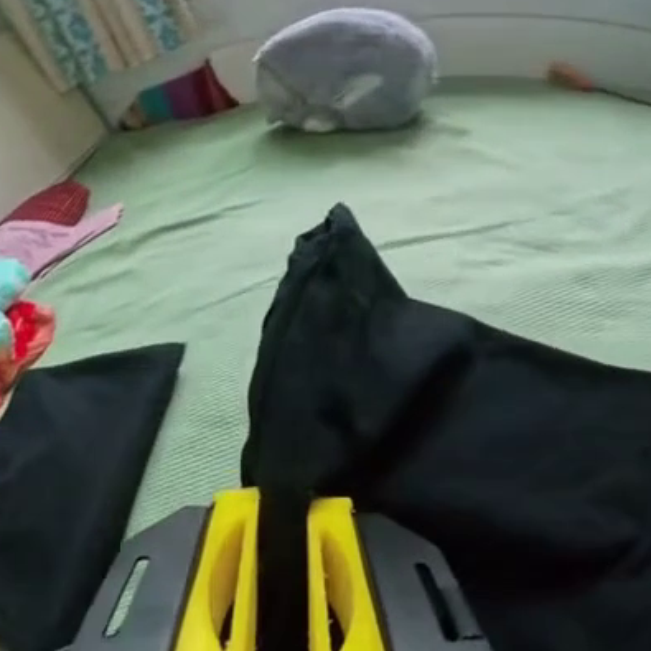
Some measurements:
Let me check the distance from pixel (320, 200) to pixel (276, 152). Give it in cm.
around 28.6cm
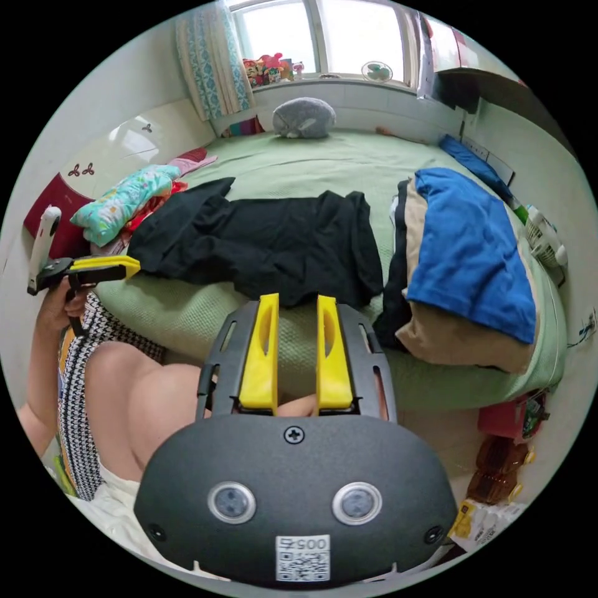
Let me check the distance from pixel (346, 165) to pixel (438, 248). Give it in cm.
around 50.3cm
